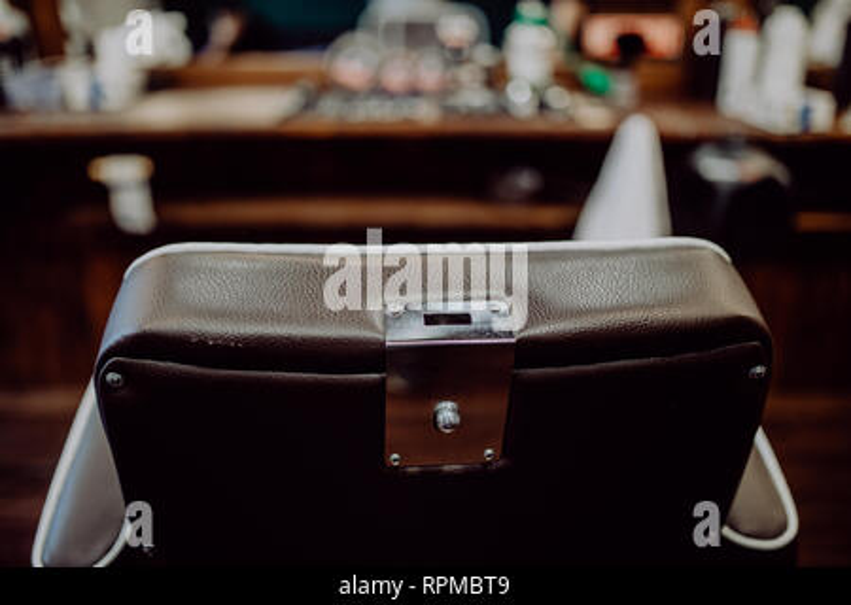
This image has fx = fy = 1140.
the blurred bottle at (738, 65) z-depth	7 feet
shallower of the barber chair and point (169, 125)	the barber chair
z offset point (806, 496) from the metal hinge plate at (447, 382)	4 feet
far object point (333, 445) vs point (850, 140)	point (850, 140)
